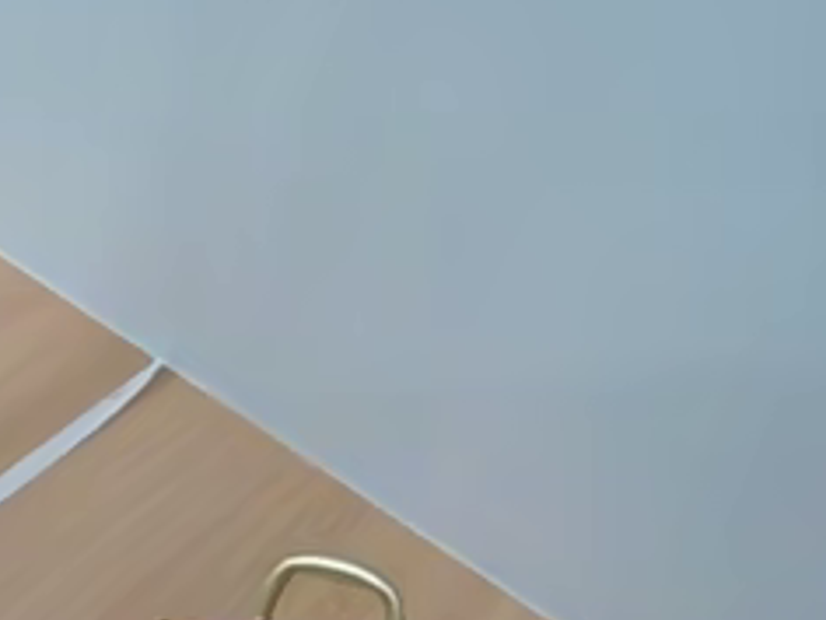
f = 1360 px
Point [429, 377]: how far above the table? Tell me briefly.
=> Measured up from the table, point [429, 377] is at 86 mm.
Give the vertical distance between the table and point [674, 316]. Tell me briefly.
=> Point [674, 316] is 171 mm above the table.
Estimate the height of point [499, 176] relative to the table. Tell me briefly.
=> Point [499, 176] is 188 mm above the table.
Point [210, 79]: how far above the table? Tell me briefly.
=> Measured up from the table, point [210, 79] is at 166 mm.
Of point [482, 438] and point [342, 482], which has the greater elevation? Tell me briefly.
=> The one that's higher is point [482, 438].
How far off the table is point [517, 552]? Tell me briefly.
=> Point [517, 552] is 25 mm above the table.
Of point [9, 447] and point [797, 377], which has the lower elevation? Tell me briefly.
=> Of point [9, 447] and point [797, 377], point [9, 447] is lower.
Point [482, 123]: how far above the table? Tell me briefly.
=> Measured up from the table, point [482, 123] is at 204 mm.
